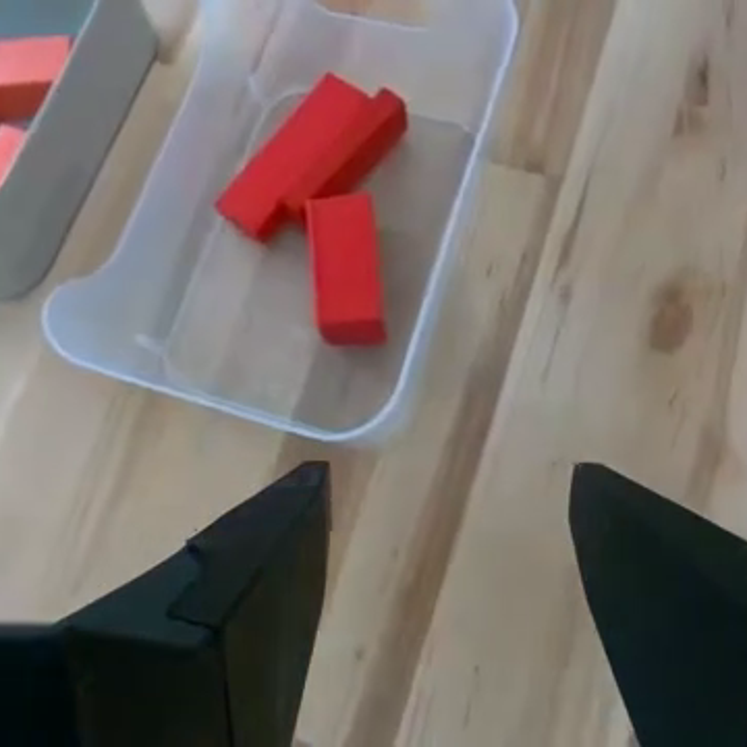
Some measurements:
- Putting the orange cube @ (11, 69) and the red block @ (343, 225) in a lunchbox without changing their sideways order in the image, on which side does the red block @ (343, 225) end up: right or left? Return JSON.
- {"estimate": "right"}
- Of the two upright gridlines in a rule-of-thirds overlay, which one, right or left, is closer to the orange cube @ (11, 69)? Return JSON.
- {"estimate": "left"}
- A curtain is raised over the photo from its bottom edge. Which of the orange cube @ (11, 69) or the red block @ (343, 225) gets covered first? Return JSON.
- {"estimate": "the red block"}
